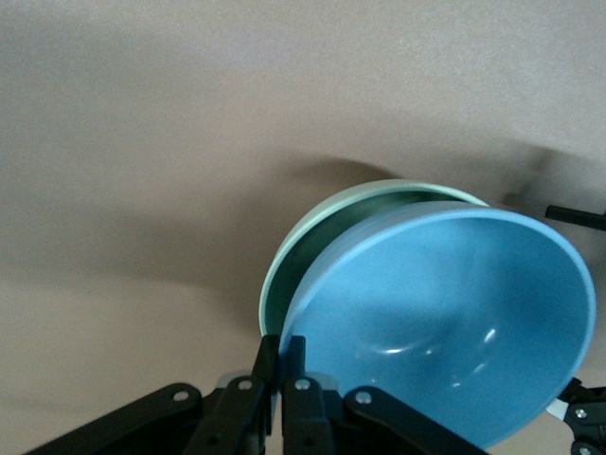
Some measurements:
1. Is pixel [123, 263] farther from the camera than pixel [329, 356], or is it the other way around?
pixel [123, 263]
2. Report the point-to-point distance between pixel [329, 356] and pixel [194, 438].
4 inches
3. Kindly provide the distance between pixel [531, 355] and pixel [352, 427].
4 inches
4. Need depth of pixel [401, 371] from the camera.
8 inches
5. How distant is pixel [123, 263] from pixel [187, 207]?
2 inches
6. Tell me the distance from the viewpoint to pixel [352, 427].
4 inches
